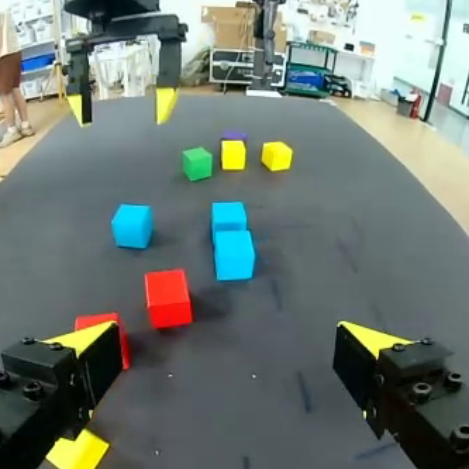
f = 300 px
1. Is the red cube at (x=168, y=297) nearer the camera than the yellow cube at (x=78, y=454), or is it the reverse?
the yellow cube
2. What's the red cube at (x=168, y=297)'s width?
approximately 29 mm
